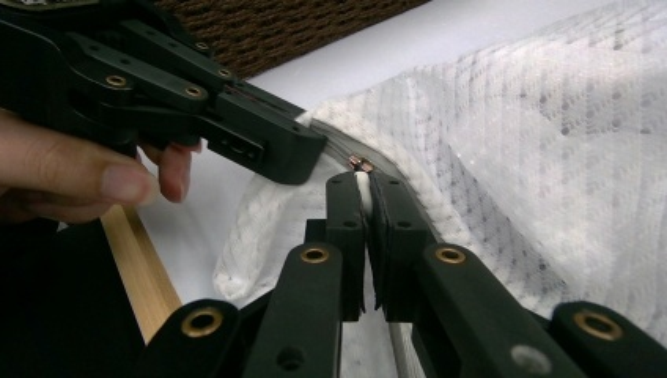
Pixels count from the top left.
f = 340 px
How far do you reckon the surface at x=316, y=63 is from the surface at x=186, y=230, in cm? The estimated distance from the surface at x=186, y=230 to the surface at x=316, y=63 is 18.9 cm.
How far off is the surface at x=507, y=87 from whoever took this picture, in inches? In this image, the depth of the surface at x=507, y=87 is roughly 4.9 in.
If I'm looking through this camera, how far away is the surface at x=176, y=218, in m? The surface at x=176, y=218 sits 0.198 m from the camera.
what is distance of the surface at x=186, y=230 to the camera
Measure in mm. The distance from the camera to the surface at x=186, y=230 is 191 mm.
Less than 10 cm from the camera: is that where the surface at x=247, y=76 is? no
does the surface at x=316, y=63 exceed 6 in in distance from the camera yes
